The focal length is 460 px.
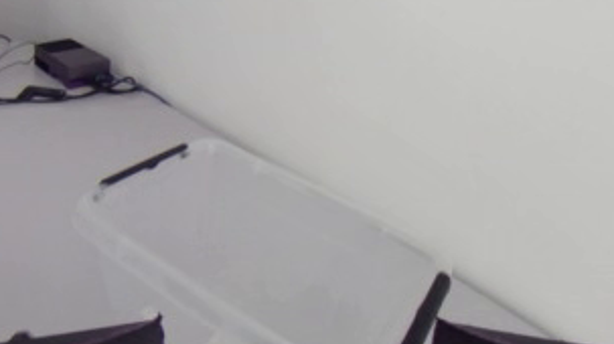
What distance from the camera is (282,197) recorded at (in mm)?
450

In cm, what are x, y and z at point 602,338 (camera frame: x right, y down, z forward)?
(42.7, 23.0, 53.1)

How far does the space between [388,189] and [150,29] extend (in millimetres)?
639

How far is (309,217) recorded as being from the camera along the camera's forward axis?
442 millimetres

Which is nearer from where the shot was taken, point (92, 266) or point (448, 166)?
point (92, 266)

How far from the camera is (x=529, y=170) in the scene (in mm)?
559

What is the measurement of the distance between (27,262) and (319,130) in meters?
0.487

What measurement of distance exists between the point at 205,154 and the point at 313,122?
31.8 cm

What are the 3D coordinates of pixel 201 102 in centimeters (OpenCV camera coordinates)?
(-21.4, -14.5, 92.0)

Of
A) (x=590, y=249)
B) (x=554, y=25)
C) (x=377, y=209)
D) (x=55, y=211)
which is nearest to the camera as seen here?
(x=554, y=25)

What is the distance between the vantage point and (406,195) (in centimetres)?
68.8

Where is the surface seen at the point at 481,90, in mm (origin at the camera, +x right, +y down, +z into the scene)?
(228, -111, 572)

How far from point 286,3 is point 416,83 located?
0.259 m

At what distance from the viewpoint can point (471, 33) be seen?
0.557m

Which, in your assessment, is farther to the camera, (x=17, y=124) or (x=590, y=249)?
(x=17, y=124)

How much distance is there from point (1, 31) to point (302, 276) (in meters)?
1.924

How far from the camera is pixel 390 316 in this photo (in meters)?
0.423

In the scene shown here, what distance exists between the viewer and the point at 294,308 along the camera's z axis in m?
0.480

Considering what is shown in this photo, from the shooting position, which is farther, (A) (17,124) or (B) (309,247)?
(A) (17,124)

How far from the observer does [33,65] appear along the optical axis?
3.456 feet

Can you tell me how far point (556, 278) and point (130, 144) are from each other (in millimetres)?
731

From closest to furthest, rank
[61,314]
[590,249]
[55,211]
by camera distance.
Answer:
1. [61,314]
2. [590,249]
3. [55,211]

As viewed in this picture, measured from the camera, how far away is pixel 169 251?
46.9 centimetres
